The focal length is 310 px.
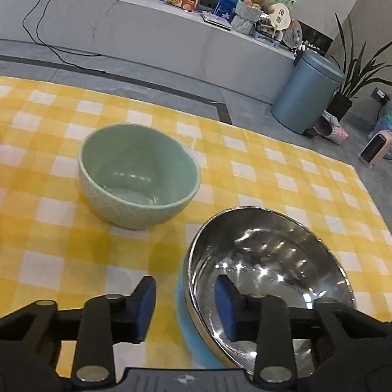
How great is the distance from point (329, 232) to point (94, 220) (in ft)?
0.873

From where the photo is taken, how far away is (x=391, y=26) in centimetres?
148.1

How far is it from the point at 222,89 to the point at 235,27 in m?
0.339

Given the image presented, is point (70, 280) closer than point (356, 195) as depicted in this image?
Yes

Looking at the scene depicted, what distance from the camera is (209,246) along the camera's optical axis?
18.6cm

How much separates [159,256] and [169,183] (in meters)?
0.064

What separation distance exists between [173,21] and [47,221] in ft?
4.366

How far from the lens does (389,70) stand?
1.711 metres

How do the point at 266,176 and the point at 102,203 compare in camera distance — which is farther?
the point at 266,176

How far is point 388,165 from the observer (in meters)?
1.826

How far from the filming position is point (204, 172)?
339mm

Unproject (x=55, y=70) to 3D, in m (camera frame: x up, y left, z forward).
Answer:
(0.525, 0.578, 1.130)

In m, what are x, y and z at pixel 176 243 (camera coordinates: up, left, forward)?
(-0.039, 0.016, 0.259)

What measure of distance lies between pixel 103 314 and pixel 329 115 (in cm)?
178.7

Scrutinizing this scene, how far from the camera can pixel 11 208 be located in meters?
0.218

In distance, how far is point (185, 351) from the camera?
0.195 m

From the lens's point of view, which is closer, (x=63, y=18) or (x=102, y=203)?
(x=102, y=203)

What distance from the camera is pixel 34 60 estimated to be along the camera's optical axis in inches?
44.79

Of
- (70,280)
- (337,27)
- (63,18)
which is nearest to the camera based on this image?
(70,280)

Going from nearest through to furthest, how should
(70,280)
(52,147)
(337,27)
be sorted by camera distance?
1. (70,280)
2. (52,147)
3. (337,27)

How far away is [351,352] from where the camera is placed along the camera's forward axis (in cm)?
6.1

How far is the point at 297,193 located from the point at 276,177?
1.35 inches

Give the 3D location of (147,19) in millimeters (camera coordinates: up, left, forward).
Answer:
(806, 213, 1255)
